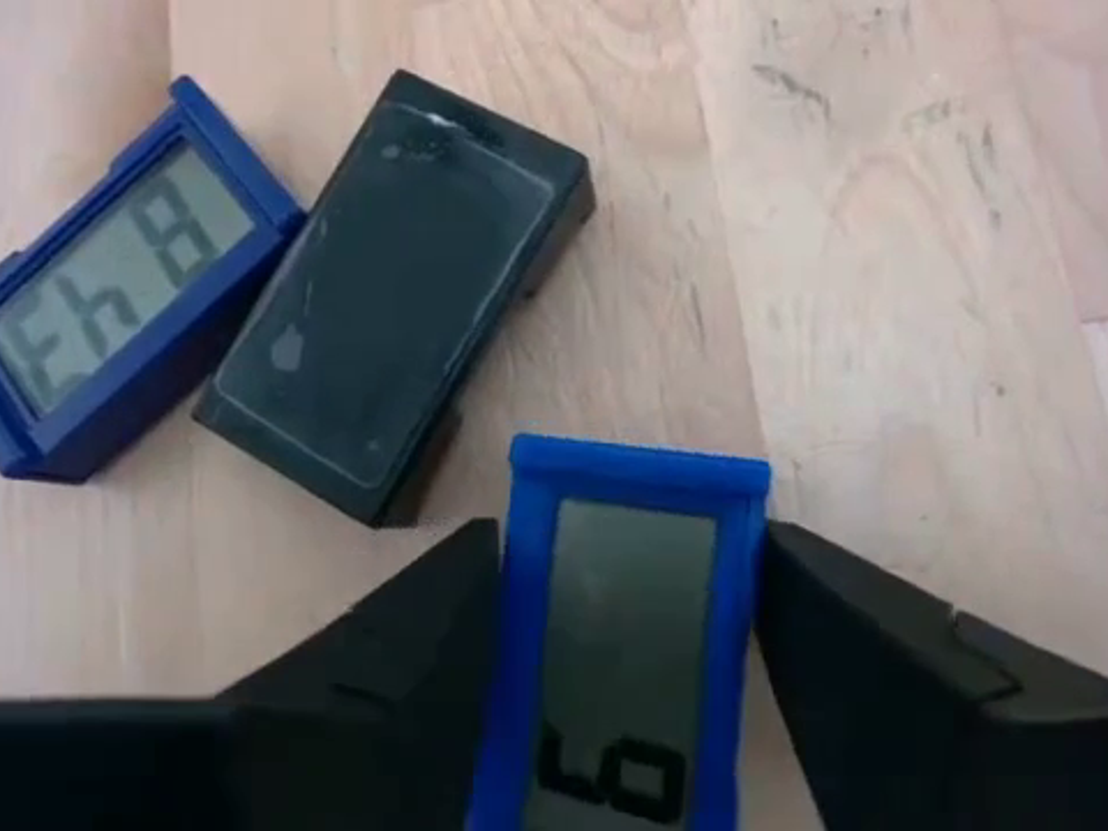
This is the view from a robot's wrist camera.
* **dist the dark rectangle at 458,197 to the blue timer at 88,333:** 0.06 m
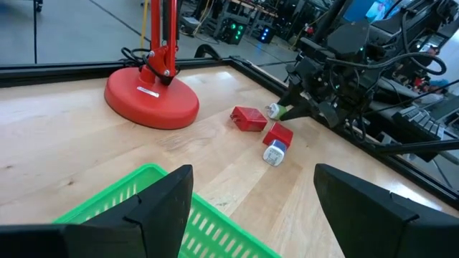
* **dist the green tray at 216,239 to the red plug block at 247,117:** 0.27 m
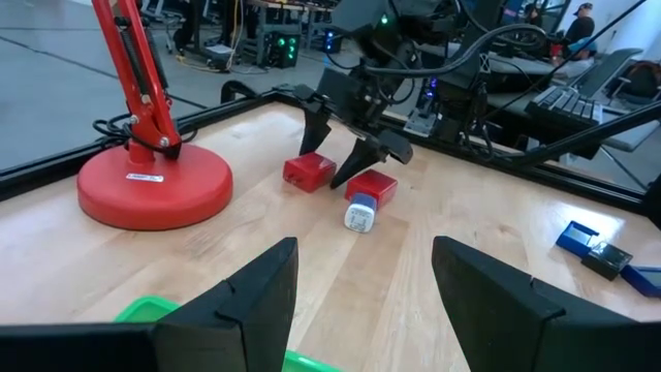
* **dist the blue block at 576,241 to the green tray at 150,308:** 0.46 m
